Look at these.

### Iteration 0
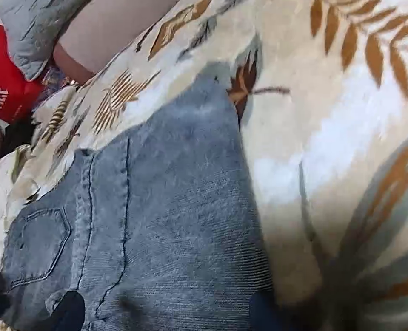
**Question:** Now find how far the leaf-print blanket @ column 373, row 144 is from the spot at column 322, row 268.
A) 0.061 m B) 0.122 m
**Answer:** A

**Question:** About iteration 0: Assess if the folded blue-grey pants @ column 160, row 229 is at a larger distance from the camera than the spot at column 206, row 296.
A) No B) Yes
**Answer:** B


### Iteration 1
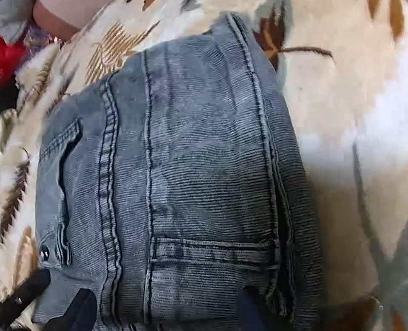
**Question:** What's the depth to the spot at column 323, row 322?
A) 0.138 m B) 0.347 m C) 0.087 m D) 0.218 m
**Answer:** C

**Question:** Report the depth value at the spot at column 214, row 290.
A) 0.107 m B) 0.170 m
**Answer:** A

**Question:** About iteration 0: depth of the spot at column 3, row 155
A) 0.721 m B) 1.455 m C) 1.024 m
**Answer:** A

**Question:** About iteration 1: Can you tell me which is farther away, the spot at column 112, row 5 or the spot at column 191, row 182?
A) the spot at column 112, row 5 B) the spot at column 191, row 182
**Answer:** A

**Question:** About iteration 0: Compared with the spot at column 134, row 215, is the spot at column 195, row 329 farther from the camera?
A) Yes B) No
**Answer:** B

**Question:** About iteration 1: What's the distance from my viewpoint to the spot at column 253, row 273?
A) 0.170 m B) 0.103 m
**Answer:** B

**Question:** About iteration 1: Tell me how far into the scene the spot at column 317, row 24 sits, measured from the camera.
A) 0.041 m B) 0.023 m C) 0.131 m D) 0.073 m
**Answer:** C

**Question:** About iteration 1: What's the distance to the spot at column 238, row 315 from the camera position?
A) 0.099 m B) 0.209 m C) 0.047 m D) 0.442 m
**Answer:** A

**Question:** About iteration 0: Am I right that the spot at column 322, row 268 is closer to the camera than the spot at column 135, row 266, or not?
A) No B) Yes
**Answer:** B

